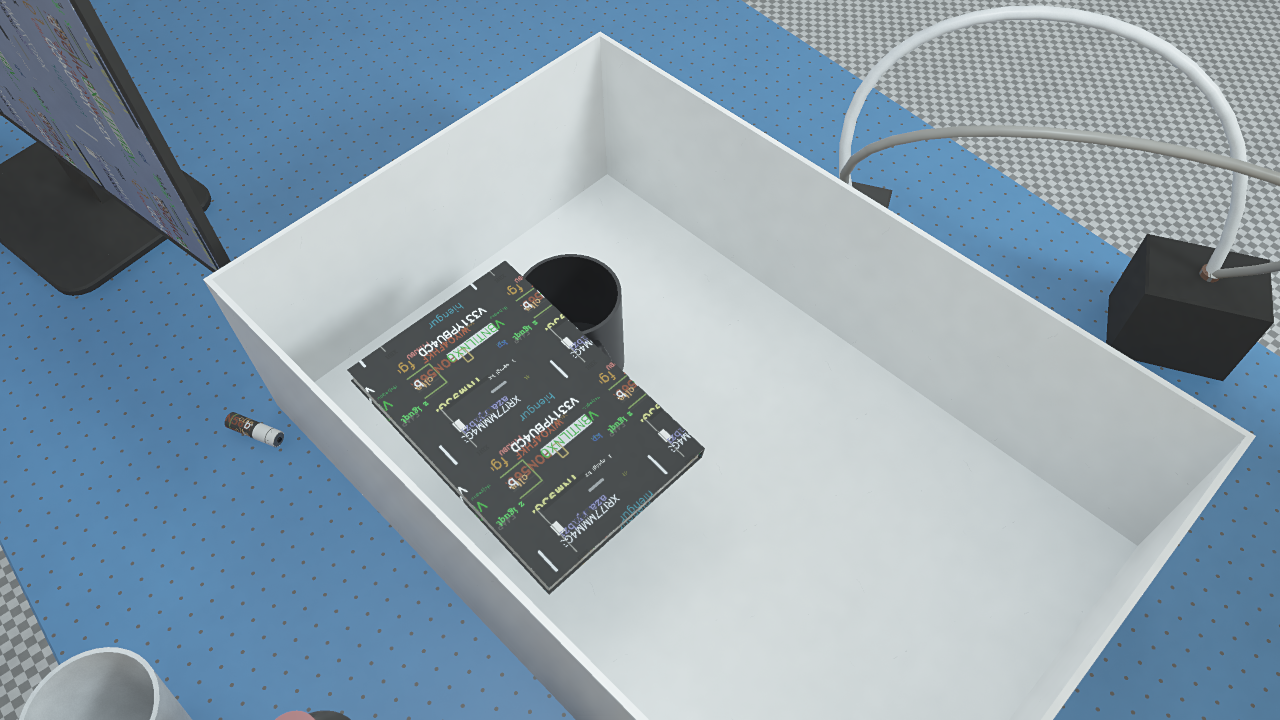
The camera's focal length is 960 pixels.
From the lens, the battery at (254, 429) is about 80.6 centimetres away.
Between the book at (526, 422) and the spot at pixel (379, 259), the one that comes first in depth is the book at (526, 422).
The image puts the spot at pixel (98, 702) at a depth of 63.9 centimetres.
